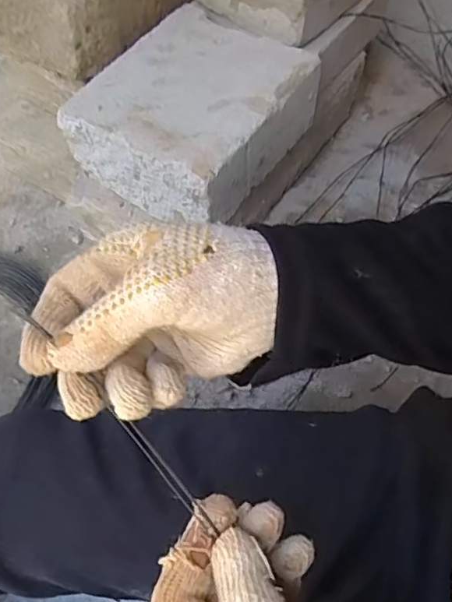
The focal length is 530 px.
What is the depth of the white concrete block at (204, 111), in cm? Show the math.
Edge pixels: (272, 39), (129, 204)
Physical size ~ 25.8 cm
Size in pixels = sqrt((272 - 129)**2 + (204 - 39)**2) = 218 px
Distance from the camera = focal length * physical size / size in pixels = 530 * 25.8 / 218 = 62.7 cm
